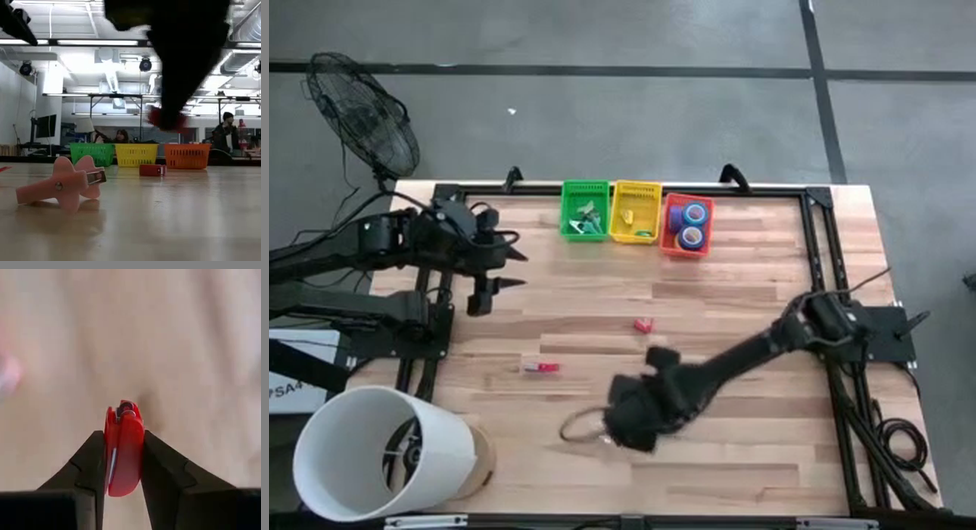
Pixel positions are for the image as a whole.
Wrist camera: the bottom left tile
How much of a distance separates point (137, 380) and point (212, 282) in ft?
0.31

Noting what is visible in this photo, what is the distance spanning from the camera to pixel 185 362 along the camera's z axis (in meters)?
0.18

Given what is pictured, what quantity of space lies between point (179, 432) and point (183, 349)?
0.06m

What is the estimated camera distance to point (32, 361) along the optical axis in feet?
0.50

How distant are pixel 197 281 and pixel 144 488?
0.521 ft

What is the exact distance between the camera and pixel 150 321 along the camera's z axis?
6.84 inches

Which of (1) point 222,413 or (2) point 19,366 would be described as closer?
(2) point 19,366

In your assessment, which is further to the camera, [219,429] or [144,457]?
[219,429]

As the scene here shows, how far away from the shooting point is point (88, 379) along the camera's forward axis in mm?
163

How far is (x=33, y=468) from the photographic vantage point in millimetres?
156

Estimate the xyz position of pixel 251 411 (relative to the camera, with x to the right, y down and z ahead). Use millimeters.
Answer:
(96, 10, 201)

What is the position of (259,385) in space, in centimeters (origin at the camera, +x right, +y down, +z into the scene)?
(10.2, -1.1, 20.2)

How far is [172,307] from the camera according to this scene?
17.8 centimetres

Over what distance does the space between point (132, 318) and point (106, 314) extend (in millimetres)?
20

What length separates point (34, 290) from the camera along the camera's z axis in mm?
150

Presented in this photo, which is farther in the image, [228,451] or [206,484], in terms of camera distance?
[228,451]

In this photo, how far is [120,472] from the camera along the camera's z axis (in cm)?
9.2
